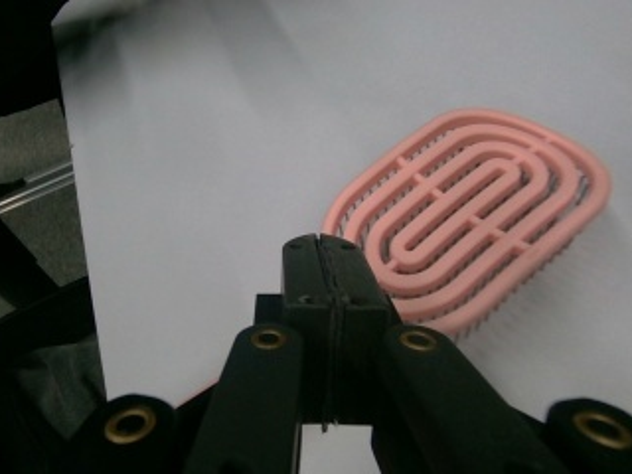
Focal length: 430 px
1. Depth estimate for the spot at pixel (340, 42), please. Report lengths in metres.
0.272 metres
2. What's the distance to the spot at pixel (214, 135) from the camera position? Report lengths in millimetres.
251 millimetres
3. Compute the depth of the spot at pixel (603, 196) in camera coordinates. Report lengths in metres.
0.159 metres
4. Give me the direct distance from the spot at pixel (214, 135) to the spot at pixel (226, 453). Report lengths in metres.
0.226 metres
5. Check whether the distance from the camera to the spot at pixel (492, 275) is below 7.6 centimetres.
no
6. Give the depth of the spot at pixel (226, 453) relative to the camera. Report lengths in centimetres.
4.8 centimetres
